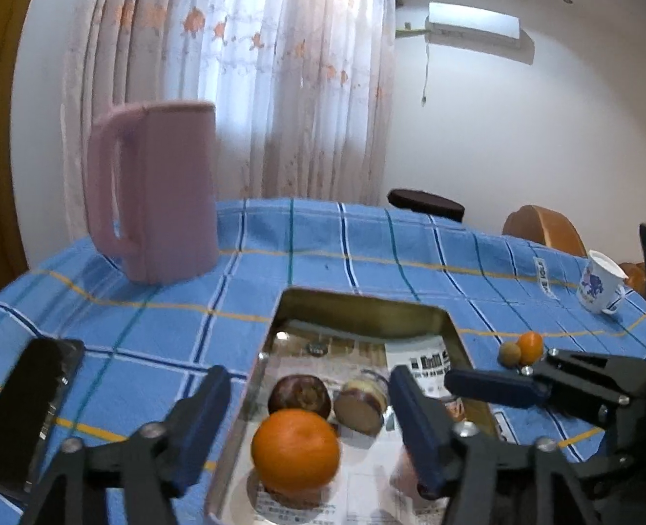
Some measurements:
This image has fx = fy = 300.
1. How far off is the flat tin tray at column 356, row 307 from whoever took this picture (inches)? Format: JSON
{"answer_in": 10.2}
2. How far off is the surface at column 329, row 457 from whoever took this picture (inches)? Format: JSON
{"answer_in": 4.8}
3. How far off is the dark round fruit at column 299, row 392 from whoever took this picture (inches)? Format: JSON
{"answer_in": 6.7}
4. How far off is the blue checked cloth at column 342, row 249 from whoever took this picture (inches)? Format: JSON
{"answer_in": 17.2}
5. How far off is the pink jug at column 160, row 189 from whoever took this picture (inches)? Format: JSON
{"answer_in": 11.3}
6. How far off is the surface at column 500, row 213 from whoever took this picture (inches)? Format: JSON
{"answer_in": 88.9}
